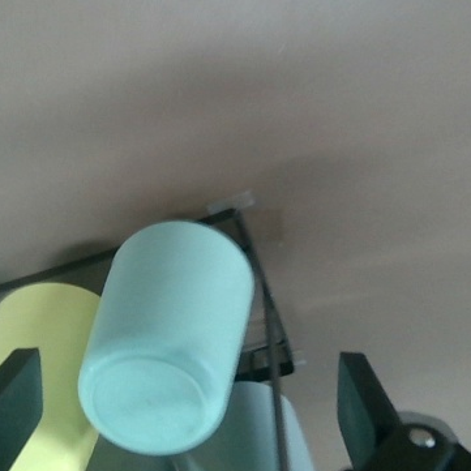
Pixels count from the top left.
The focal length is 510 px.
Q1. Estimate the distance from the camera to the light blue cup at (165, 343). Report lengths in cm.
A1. 18.9

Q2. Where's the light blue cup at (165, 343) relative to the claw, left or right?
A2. left

